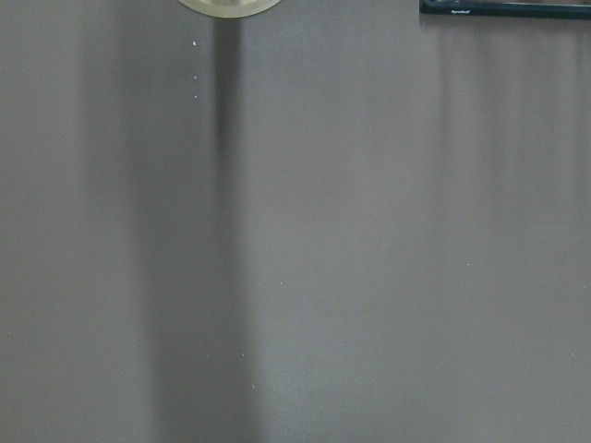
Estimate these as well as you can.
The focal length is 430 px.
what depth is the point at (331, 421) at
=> 0.391 metres
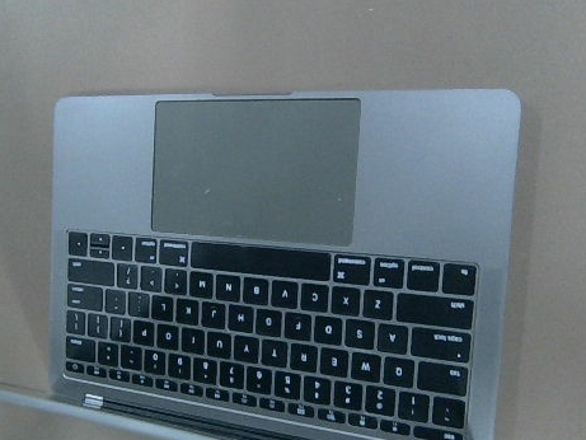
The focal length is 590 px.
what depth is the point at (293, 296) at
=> 0.354 metres
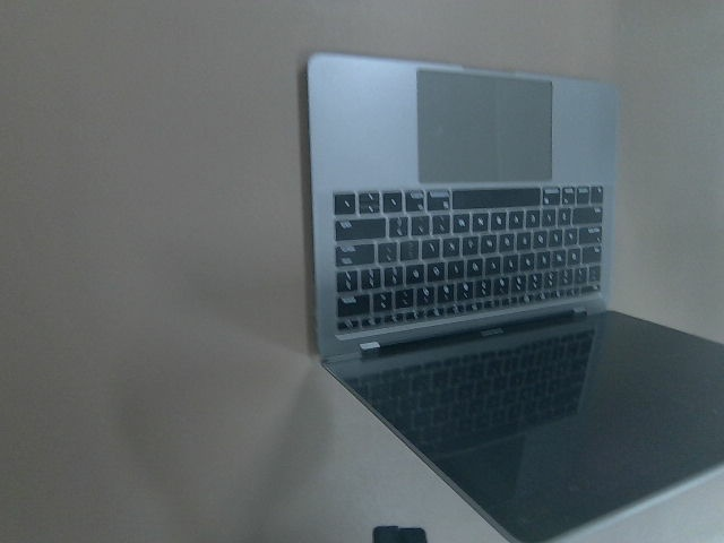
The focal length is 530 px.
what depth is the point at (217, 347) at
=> 0.349 metres
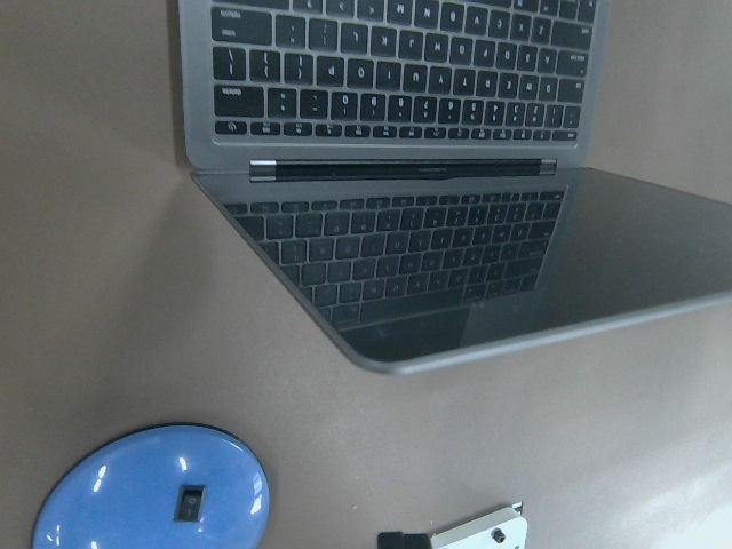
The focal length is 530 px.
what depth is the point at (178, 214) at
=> 0.294 metres
